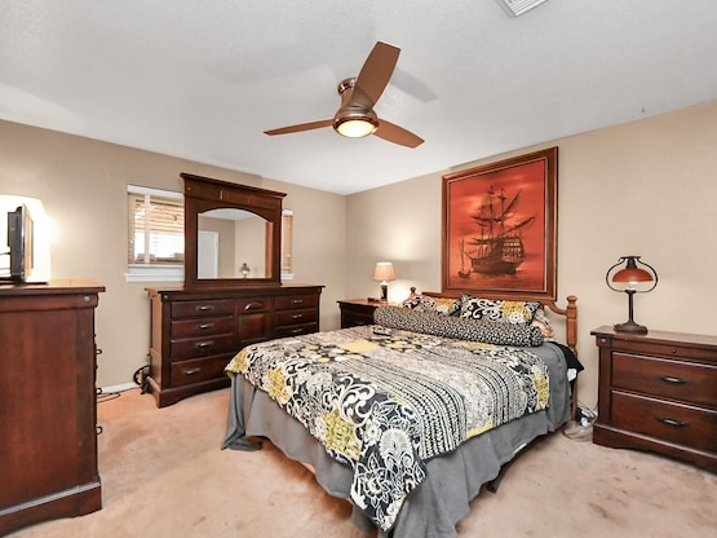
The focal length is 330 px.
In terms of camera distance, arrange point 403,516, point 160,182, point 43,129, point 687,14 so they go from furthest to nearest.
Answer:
point 160,182 → point 43,129 → point 687,14 → point 403,516

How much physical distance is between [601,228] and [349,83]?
253cm

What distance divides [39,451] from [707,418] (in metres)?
3.82

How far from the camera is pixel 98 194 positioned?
10.5ft

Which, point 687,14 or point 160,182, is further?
point 160,182

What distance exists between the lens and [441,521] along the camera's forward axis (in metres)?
1.46

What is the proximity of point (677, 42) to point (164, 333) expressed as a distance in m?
4.19

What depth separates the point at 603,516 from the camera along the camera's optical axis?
70.6 inches

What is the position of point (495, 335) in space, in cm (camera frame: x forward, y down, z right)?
(271, 53, 108)

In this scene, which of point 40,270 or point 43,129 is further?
point 43,129

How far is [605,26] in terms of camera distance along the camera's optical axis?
1.76m

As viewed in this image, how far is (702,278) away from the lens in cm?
259

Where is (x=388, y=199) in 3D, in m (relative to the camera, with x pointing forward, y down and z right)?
(4.80, -0.99, 0.41)

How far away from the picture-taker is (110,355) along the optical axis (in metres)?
3.26

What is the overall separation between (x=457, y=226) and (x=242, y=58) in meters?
2.84

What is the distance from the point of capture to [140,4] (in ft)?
5.06

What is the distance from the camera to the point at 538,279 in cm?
335

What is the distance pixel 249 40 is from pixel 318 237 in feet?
11.1

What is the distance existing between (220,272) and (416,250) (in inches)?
98.3

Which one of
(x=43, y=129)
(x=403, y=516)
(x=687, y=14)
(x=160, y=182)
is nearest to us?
(x=403, y=516)

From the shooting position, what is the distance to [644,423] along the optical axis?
2420 mm

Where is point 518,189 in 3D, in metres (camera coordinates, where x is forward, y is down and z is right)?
(3.48, -0.81, 1.62)

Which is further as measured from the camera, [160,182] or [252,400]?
[160,182]
